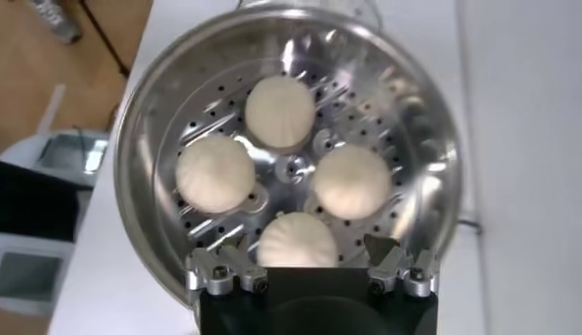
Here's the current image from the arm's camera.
Between the basket seen at (418, 137) and the surface at (455, 23), the one lying at greater depth is the surface at (455, 23).
The camera depth at the surface at (496, 207) is 46 centimetres.
The depth of the surface at (143, 101) is 26 centimetres.
In camera coordinates, the bun seen at (297, 244) has a depth of 27 centimetres.
Seen from the camera, the surface at (159, 204) lies at a depth of 29 centimetres.
The distance between the lens and the surface at (285, 121) is 31 centimetres.
